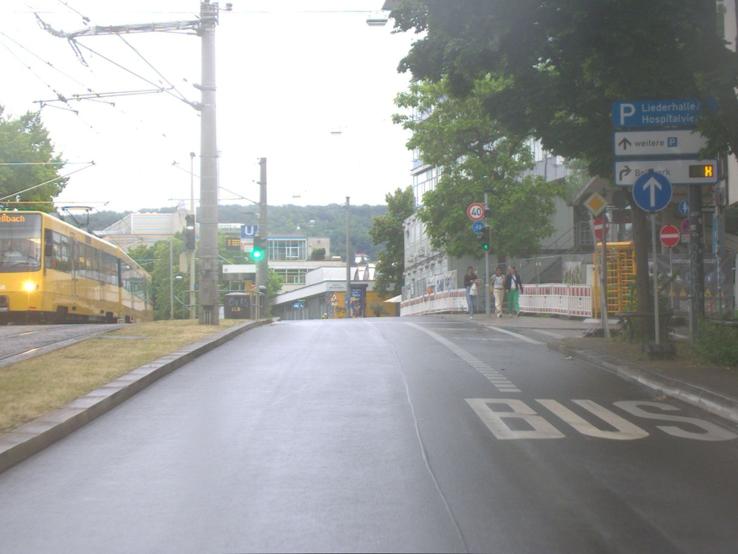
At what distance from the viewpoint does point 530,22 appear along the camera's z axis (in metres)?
20.6

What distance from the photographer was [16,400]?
14.4 meters

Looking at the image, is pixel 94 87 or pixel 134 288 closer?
pixel 94 87

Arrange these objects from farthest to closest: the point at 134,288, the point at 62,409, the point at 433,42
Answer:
the point at 134,288 > the point at 433,42 > the point at 62,409

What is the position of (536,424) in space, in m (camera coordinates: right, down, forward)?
(1.47, 1.29, 13.91)

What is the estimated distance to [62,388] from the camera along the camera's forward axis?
15522 mm

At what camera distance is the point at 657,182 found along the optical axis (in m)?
23.4

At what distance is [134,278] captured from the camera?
219 feet

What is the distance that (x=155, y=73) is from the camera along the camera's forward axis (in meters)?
37.4

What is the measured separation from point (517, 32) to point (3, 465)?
37.6 ft

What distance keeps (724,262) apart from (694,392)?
2705cm

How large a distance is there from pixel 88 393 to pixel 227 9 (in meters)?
24.0

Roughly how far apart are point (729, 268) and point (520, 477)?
111 feet

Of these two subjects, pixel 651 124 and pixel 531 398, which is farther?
pixel 651 124

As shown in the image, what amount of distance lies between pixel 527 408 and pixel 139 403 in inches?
151

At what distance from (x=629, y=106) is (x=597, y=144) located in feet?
7.37

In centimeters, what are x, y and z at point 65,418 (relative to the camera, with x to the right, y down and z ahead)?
(-251, 117, 1305)

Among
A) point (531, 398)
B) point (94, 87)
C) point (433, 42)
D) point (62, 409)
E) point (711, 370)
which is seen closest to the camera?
point (62, 409)

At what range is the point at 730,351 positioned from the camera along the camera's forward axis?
20.5 m

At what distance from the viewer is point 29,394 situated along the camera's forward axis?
14.9 metres

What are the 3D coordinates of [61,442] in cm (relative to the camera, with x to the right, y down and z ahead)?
(-242, 129, 1238)

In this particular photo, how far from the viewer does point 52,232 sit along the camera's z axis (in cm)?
5793

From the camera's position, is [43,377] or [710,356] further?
[710,356]
